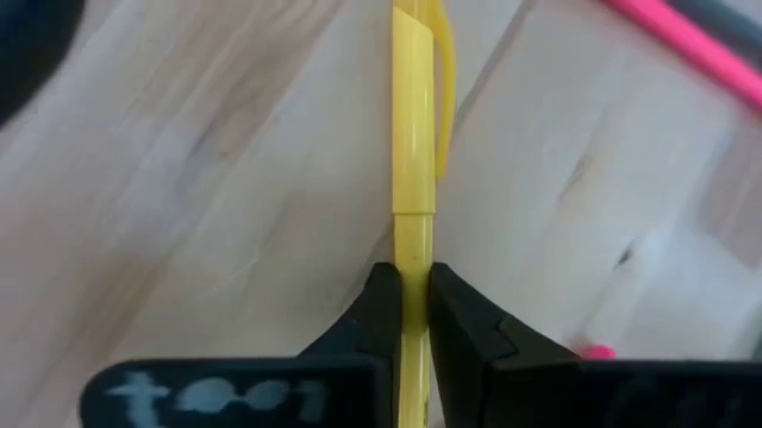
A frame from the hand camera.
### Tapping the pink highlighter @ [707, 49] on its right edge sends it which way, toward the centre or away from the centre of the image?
toward the centre

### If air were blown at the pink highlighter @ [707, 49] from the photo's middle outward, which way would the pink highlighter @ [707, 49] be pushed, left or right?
right

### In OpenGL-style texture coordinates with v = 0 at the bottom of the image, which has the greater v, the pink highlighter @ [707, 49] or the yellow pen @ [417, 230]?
the pink highlighter

